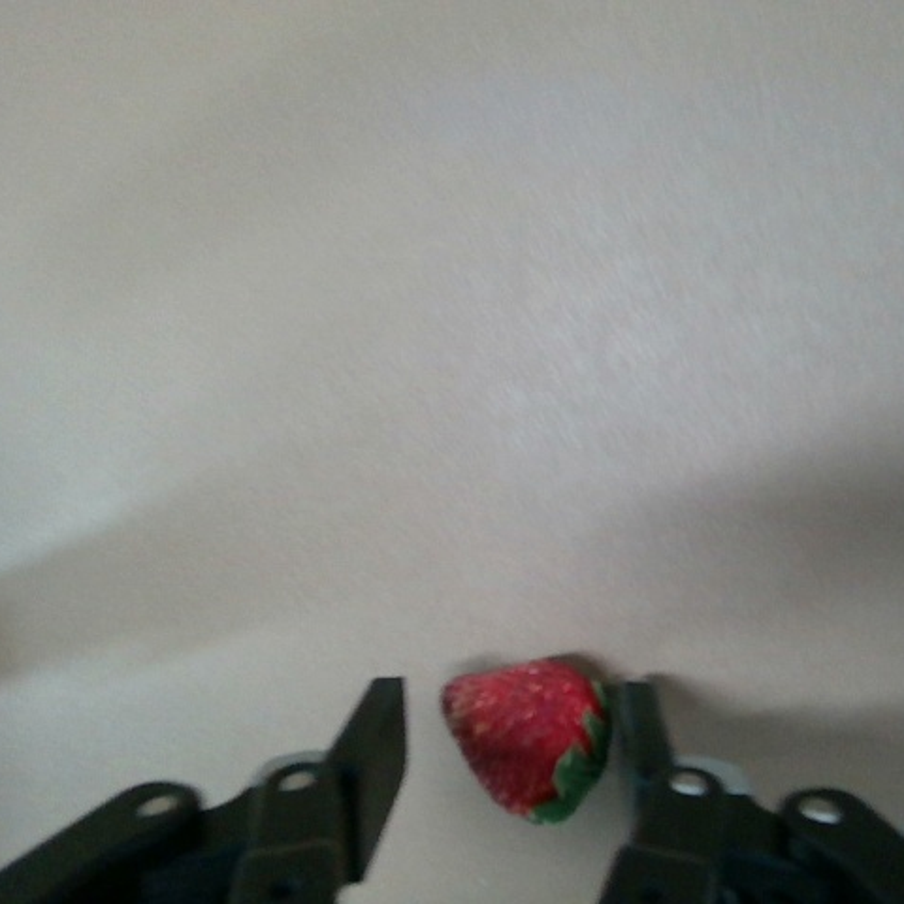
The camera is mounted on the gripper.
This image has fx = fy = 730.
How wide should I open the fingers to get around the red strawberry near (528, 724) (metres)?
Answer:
0.031 metres
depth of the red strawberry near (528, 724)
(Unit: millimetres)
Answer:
148 millimetres
